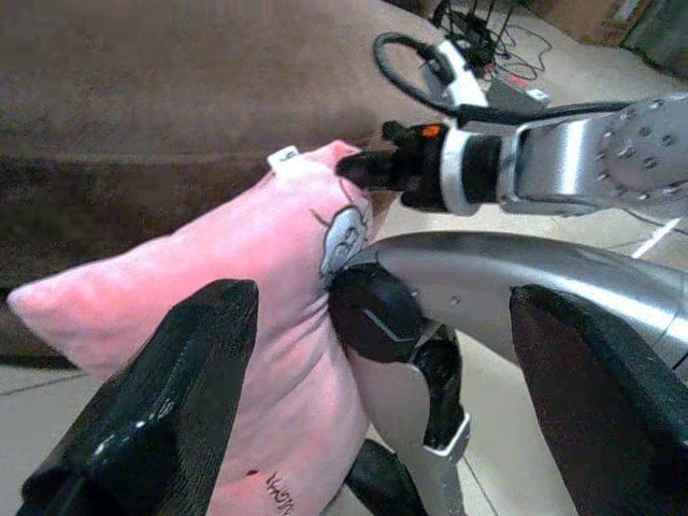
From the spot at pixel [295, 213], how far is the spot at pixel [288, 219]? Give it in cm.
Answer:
0.8cm.
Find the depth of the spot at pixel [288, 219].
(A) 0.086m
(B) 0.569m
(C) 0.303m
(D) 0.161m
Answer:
C
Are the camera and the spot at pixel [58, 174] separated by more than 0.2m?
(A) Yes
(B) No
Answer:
A
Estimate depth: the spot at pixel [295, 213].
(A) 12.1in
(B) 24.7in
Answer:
A
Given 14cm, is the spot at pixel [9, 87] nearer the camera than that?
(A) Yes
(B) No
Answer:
B
